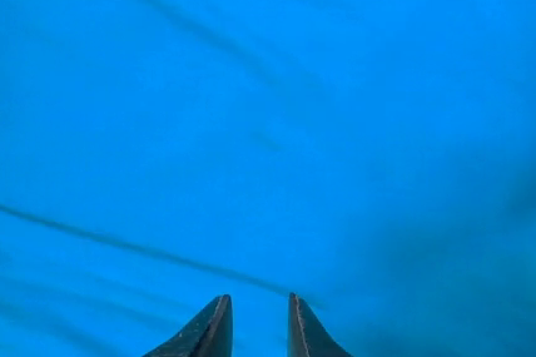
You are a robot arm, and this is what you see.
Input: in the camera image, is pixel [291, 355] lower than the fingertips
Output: yes
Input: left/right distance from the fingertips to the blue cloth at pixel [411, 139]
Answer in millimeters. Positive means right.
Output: +72
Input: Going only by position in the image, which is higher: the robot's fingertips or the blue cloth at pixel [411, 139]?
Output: the blue cloth at pixel [411, 139]
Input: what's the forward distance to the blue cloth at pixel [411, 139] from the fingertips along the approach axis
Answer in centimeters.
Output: 11.7
